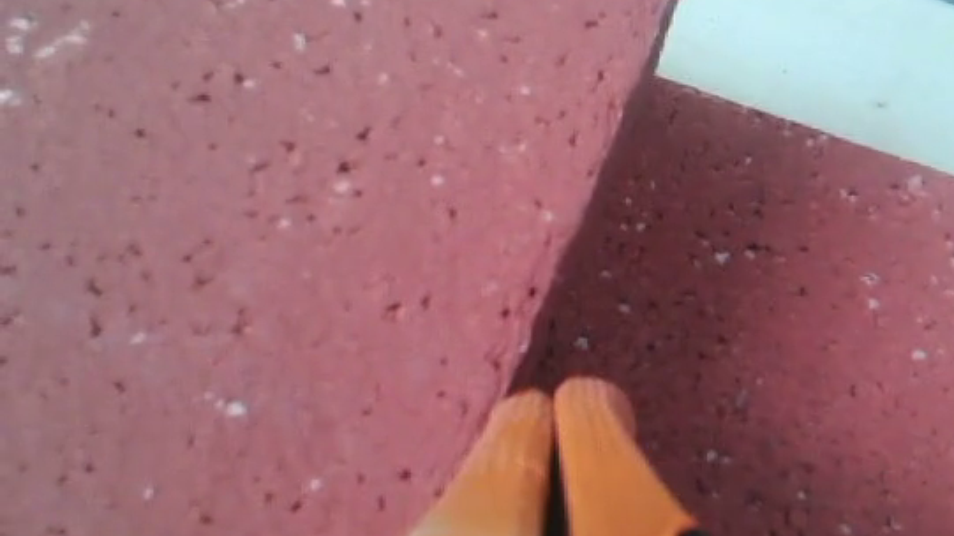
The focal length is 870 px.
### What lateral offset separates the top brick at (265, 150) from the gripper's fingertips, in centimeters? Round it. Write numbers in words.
left four centimetres

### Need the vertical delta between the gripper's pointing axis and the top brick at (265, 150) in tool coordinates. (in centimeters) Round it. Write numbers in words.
up four centimetres

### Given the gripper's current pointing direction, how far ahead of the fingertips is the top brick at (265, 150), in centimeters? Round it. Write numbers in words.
two centimetres

